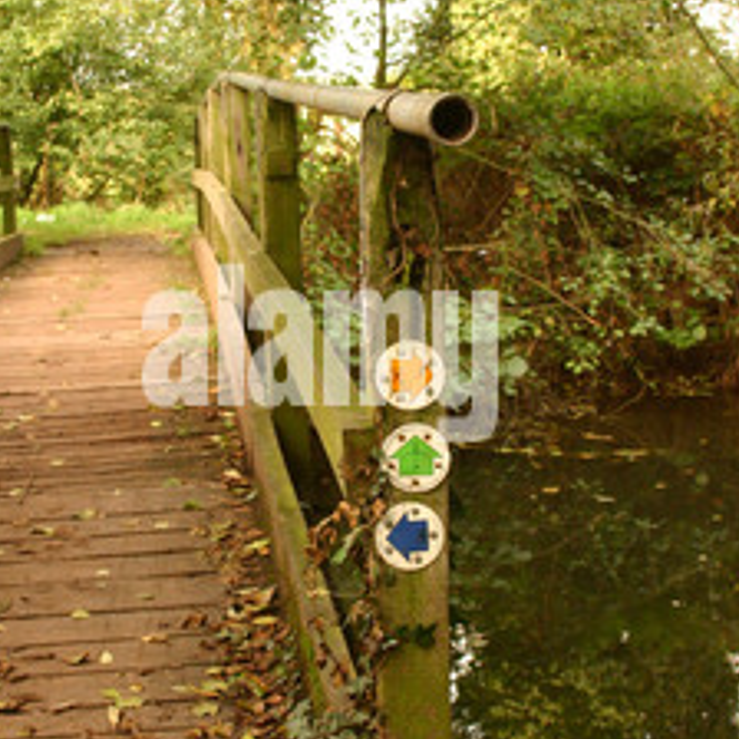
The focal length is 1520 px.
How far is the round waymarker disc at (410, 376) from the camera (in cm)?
304.5
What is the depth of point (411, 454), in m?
3.051
